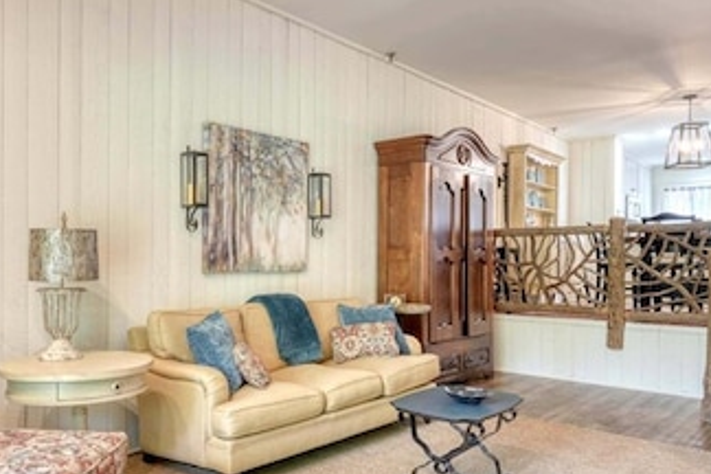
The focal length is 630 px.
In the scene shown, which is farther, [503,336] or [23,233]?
[503,336]

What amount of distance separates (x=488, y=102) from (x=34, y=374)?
20.7 ft

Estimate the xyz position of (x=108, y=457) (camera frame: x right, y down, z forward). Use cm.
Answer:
(-89, 80, 215)

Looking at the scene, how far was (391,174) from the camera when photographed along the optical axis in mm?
5762

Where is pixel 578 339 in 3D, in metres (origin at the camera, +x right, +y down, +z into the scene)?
(2.17, 1.03, 6.59)

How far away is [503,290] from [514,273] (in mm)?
226

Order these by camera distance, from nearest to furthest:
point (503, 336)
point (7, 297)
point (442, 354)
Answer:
point (7, 297), point (442, 354), point (503, 336)

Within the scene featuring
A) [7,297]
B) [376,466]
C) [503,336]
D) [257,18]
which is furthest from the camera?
[503,336]

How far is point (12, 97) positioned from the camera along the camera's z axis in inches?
123

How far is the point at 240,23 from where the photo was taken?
4.48 m

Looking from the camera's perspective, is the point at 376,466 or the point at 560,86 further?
the point at 560,86

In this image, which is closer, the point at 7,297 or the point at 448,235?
the point at 7,297

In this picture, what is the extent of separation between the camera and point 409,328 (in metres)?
5.46

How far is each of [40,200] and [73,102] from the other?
1.96ft

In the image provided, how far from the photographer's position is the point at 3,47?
3082 mm

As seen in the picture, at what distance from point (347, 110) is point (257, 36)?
1.19 metres

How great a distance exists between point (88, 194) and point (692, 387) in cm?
536

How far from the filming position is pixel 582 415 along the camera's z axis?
199 inches

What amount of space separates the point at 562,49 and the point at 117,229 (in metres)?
4.15

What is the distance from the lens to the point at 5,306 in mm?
3040

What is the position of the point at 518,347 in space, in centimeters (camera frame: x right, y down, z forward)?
(168, 119, 692)

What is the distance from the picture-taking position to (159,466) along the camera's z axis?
345 centimetres

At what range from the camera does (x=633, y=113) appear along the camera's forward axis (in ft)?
27.2
